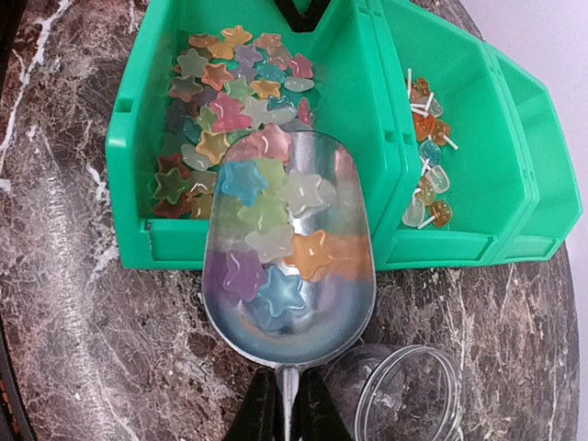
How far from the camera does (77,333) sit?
0.500 ft

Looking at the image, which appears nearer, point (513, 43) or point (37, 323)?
point (37, 323)

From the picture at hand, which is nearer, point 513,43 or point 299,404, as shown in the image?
point 299,404

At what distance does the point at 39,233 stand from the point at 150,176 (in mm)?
94

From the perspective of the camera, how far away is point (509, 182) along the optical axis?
18.2 centimetres

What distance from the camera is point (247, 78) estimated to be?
0.197 metres

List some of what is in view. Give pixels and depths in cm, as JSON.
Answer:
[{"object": "metal scoop", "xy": [326, 313], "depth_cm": 9.9}, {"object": "candies", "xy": [267, 221], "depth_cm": 11.3}, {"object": "green bin", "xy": [130, 148], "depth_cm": 10.0}]

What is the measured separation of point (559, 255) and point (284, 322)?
0.519m

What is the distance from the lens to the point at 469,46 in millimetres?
199

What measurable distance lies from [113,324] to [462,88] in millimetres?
313

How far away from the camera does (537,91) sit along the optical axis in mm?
232

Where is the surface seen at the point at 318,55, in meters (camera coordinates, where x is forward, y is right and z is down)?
(0.208, 0.024, -0.121)

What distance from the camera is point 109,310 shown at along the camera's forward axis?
16.4 centimetres

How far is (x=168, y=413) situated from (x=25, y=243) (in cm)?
14.0

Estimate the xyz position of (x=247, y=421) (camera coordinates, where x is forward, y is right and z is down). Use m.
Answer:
(0.063, -0.009, 0.047)

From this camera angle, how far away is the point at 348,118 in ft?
0.534

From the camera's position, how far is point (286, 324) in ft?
0.320

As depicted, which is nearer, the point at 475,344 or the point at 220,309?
the point at 220,309
